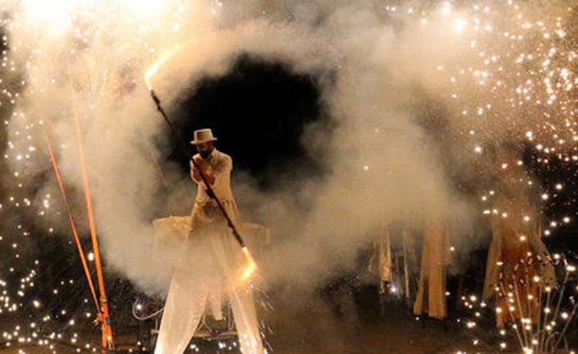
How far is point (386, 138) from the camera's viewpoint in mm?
8955

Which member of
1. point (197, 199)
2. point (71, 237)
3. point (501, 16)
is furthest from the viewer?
point (71, 237)

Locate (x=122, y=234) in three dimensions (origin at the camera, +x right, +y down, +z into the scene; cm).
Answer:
(-181, 63, 840)

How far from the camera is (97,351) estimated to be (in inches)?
302

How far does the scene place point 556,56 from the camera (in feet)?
26.3

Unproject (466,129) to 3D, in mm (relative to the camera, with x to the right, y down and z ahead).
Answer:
(2013, -536, 8815)

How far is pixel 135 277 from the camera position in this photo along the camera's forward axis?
808cm

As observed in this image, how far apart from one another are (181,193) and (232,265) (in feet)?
10.7

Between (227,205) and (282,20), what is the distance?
10.2ft

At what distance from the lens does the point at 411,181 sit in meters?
9.10

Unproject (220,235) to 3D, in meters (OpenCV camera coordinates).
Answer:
(-0.56, 0.48, 6.30)

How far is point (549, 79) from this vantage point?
8272 mm

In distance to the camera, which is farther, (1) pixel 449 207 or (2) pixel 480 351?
(1) pixel 449 207

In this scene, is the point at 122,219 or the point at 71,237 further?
the point at 71,237

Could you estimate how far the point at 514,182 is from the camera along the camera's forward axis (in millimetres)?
8349

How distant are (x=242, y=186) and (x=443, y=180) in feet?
8.36

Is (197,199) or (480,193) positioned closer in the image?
(197,199)

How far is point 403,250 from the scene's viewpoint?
9.91 meters

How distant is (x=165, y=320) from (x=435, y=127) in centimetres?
404

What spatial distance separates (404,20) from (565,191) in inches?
115

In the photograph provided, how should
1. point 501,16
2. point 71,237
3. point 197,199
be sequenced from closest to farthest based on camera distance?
point 197,199 → point 501,16 → point 71,237

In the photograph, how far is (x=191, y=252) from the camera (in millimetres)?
6220

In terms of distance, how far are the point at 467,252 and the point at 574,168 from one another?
1750 millimetres
